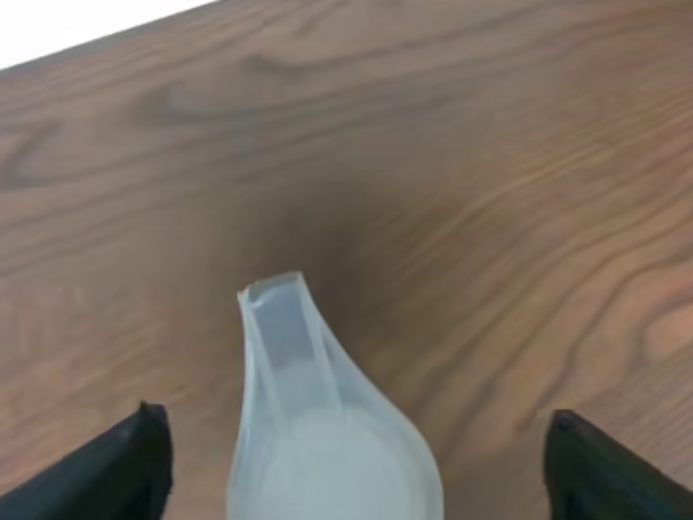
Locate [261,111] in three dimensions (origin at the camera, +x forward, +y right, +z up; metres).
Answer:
(0.325, -0.054, 0.095)

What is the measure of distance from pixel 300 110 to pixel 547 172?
0.158 meters

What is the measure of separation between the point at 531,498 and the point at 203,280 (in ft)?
0.636

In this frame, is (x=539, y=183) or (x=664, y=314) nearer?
(x=664, y=314)

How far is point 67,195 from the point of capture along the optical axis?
30.0cm

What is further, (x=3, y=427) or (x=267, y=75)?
(x=267, y=75)

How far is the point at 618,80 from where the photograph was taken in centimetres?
33.3

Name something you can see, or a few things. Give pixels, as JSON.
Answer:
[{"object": "translucent white tube", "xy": [316, 422]}]

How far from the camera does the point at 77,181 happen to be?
0.998 ft

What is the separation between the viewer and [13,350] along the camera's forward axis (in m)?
0.260

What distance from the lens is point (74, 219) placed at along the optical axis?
293 millimetres

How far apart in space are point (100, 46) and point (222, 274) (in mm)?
201

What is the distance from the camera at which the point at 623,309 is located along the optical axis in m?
0.263

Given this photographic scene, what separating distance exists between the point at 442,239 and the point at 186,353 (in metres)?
0.149

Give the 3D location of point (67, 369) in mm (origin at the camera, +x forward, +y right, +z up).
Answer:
(255, -140, -55)

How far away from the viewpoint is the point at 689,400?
0.242 m

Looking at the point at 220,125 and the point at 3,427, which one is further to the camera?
the point at 220,125

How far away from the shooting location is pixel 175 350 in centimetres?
25.8
